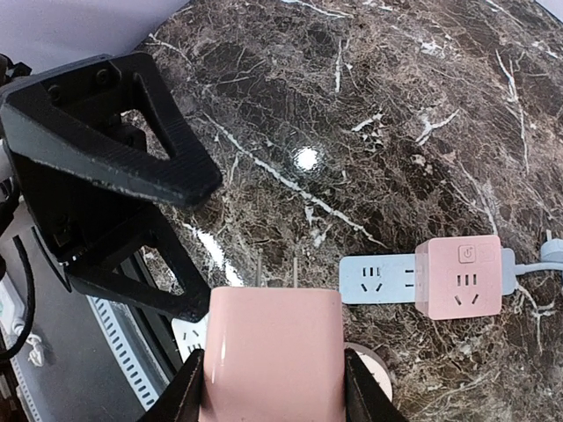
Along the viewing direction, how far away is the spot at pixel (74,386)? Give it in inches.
About 14.5in
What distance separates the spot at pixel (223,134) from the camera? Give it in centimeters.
About 36.5cm
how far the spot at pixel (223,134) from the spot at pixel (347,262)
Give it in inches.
About 8.5in
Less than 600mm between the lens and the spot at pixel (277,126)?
Yep
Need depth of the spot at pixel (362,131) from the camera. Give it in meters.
About 0.313m
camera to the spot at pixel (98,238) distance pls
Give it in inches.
About 5.6in
